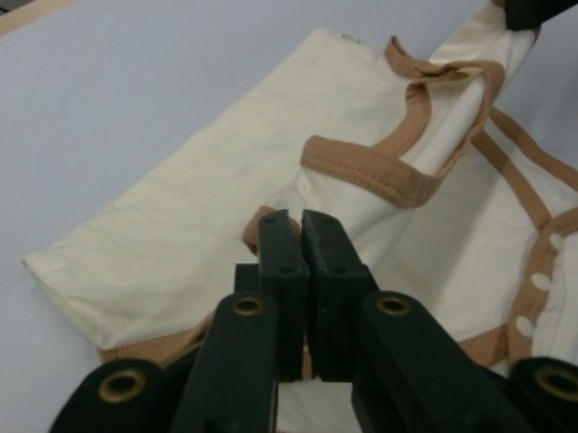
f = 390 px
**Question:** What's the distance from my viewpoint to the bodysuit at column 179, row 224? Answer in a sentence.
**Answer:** Its depth is about 21.5 centimetres.

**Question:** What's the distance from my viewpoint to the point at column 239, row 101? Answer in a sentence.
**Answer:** Its depth is about 28.4 centimetres.

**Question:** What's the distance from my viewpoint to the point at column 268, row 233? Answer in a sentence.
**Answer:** Its depth is about 9.6 centimetres.

